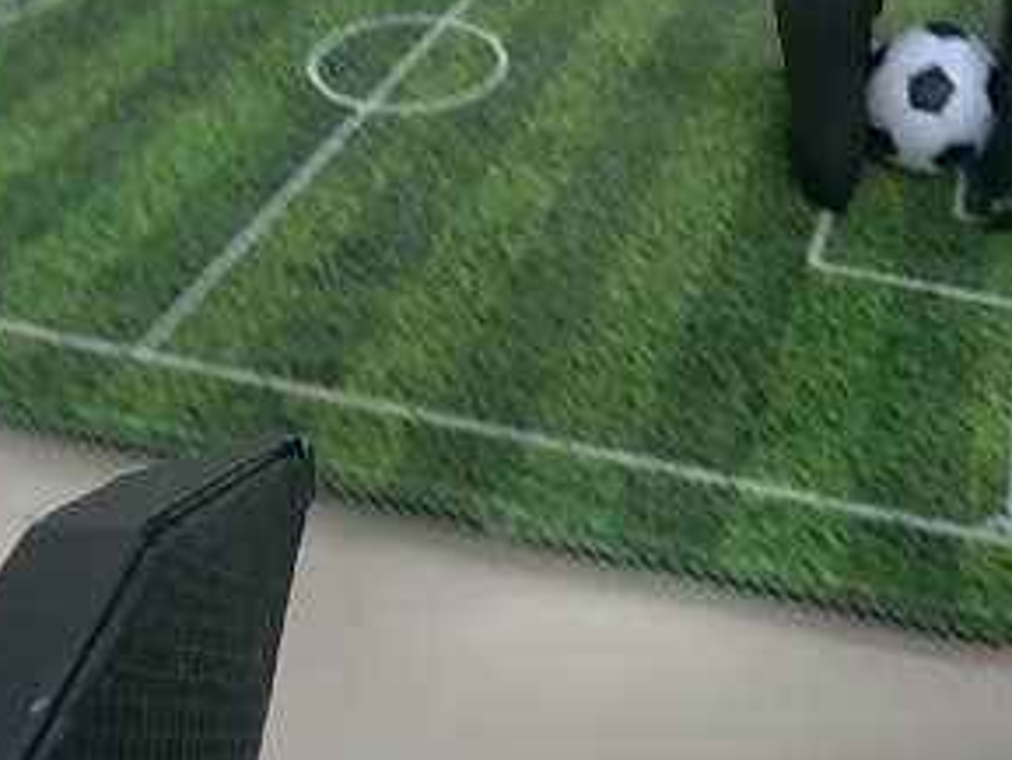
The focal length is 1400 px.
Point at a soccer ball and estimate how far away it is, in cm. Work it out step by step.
Position in the image: (933, 78)
Endpoints: (931, 22), (931, 173)
Size in pixels = 173 − 22 = 151 px
Physical size ≈ 2.3 cm
Distance from the camera = focal length × physical size / size in pixels = 1400 × 2.3 / 151 = 21.3 cm
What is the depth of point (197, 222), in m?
0.19
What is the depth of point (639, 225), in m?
0.20
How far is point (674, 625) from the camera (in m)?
0.14
